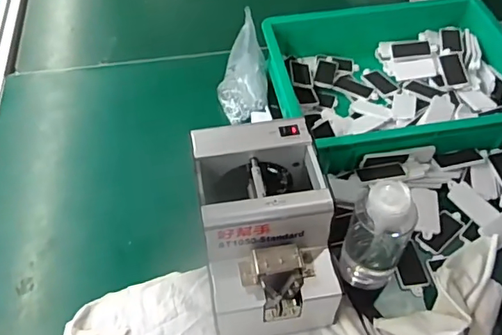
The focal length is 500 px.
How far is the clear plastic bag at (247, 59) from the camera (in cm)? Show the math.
Endpoints: (244, 8), (259, 121)
Actual span ≈ 16.8 cm
Apparent span = √((259 - 244)² + (121 - 8)²) = 114 px
Depth = focal length · actual span / apparent span = 500 · 16.8 / 114 = 73.7 cm
